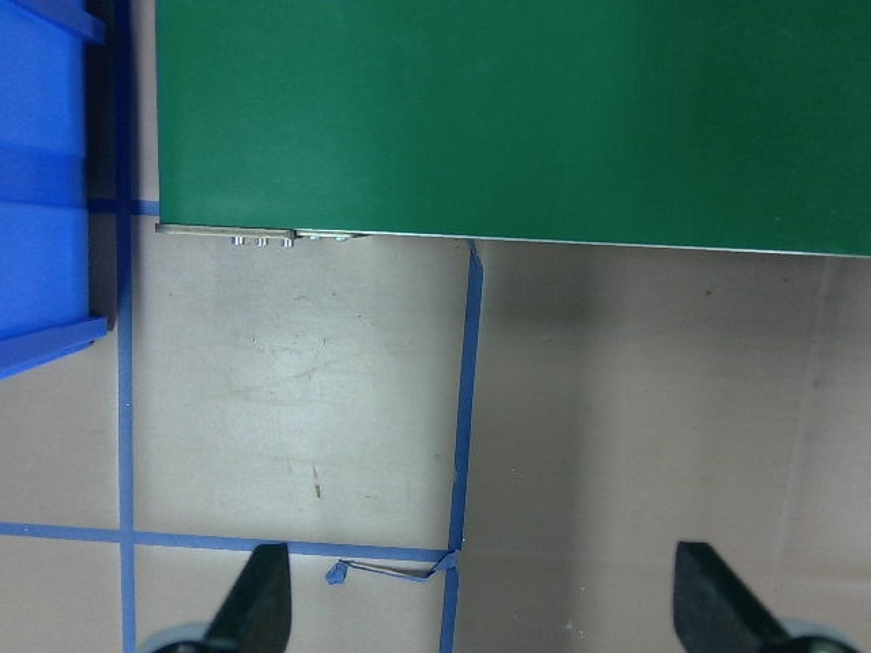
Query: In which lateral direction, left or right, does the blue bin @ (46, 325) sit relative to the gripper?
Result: left
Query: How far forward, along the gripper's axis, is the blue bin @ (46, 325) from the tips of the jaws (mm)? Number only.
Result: 224
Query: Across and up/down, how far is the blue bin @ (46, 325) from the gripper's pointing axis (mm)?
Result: left 251, up 34
